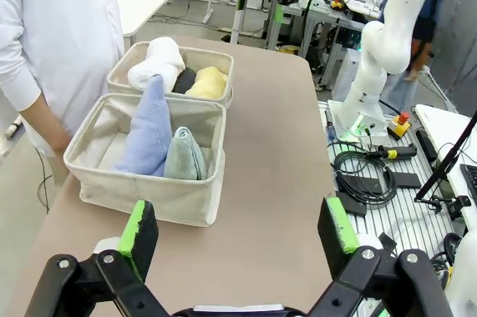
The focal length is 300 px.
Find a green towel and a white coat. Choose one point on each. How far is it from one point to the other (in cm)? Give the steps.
Green towel: pixel (185, 164), depth ≈ 48.4 cm
White coat: pixel (43, 16), depth ≈ 51.2 cm
Offset in the image plane ≈ 42.6 cm
Depth offset = 51.2 − 48.4 = 2.8 cm
Distance = √(offset in the image plane² + depth offset²) = √(42.6² + 2.8²) = 42.7 cm
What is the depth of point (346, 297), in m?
0.081
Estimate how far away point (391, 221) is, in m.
0.789
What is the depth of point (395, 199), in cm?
85.5
